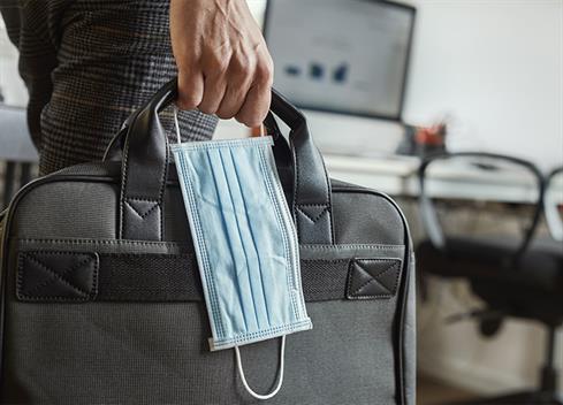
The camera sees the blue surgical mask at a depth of 101.0 centimeters.
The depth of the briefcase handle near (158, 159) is 96.9 centimeters.
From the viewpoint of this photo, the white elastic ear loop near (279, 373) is 101.0 centimeters away.
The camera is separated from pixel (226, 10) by 101.5 centimeters.
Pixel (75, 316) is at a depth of 93.6 centimeters.
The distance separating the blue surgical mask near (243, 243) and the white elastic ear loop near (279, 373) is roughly 11.9 centimeters.
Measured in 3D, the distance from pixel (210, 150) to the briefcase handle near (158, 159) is 6.9 centimeters.
